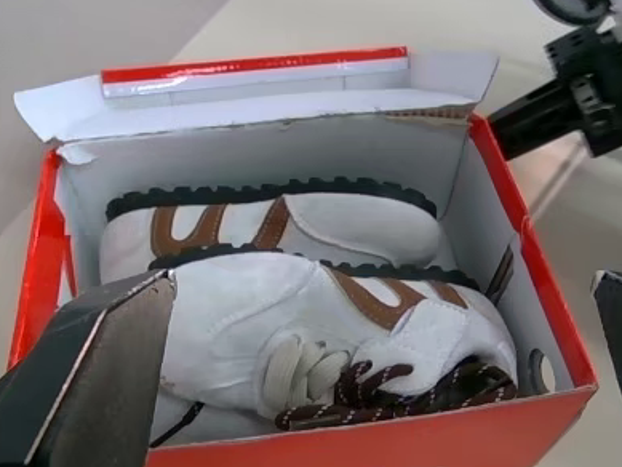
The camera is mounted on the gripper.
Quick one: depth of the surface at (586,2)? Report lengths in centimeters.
31.6 centimetres
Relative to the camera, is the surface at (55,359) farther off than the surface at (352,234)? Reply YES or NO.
NO
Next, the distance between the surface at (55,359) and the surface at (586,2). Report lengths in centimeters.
32.3 centimetres
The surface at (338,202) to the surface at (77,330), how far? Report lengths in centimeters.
21.6 centimetres
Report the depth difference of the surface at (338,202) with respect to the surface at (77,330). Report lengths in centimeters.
21.0 centimetres
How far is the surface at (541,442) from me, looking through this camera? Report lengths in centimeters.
24.7 centimetres
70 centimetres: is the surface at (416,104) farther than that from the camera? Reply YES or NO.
NO
